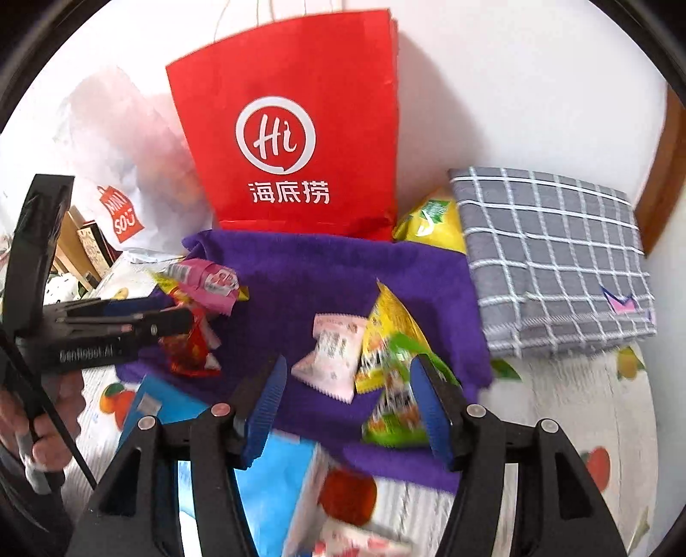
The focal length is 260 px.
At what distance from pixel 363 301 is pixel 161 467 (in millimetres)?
236

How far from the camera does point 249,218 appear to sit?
0.302 m

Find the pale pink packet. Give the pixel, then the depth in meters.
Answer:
(332,358), 0.212 meters

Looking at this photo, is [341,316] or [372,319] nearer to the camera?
[372,319]

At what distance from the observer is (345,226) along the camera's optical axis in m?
0.284

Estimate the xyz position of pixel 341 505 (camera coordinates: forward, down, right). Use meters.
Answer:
(0.148, 0.159, -0.006)

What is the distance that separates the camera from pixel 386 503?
0.147 meters

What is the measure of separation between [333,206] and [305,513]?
0.888 ft

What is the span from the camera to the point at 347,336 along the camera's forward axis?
0.226 metres

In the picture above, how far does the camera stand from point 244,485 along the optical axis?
0.113m

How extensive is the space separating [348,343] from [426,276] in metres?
0.113

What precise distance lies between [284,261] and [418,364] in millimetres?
243

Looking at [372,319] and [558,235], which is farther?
[558,235]

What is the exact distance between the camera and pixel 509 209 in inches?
10.21

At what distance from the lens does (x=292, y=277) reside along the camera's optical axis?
29.8 cm

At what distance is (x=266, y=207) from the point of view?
0.284 metres

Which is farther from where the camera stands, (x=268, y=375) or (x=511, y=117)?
(x=511, y=117)

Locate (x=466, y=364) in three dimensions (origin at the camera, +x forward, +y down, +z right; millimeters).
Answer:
(184, 56, 90)
